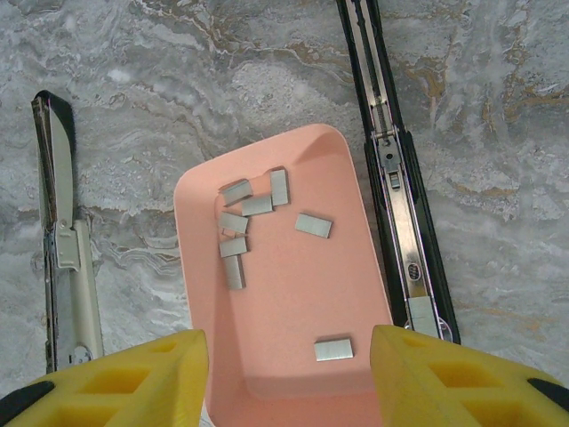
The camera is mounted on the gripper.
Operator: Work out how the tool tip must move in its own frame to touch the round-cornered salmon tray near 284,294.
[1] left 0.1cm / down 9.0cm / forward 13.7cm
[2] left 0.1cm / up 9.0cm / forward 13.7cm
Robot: 1
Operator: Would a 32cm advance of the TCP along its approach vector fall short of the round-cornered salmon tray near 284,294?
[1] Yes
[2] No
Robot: 2
